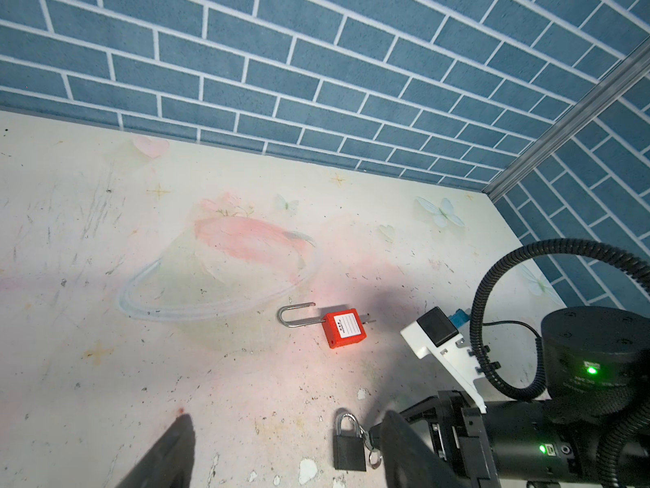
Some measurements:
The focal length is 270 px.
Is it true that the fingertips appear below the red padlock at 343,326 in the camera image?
Yes.
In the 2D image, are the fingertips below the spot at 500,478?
No.
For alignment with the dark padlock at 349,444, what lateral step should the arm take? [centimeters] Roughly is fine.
Maybe 7 centimeters right.
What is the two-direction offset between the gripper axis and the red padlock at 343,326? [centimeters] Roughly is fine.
It's 8 centimeters right and 13 centimeters down.
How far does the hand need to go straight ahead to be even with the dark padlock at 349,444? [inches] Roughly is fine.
About 4 inches along the axis.
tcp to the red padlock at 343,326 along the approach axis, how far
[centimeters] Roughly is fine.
Approx. 21 centimeters.
